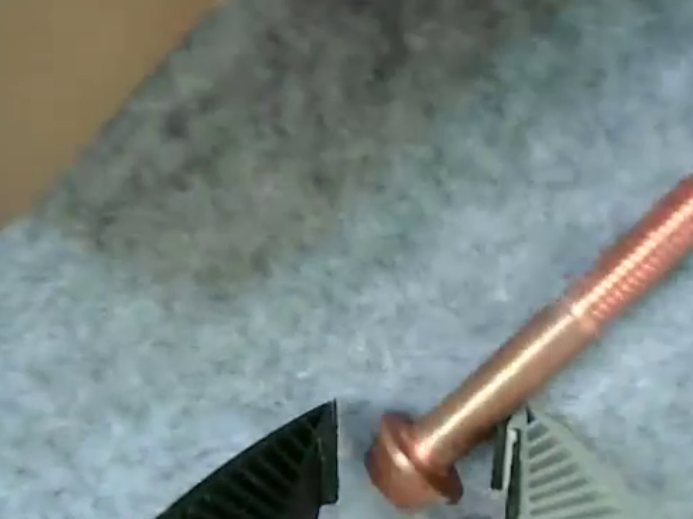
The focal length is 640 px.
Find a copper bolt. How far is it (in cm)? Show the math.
Location: (415, 454)
Endpoints: (386, 495), (685, 178)
Span in pixels = sqrt((685 - 386)^2 + (495 - 178)^2) = 436 px
True span ≈ 7.7 cm
Depth = focal length * true span / span in pixels = 640 * 7.7 / 436 = 11.3 cm
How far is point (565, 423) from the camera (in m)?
0.126
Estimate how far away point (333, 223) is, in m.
0.111
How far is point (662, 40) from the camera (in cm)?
9.7
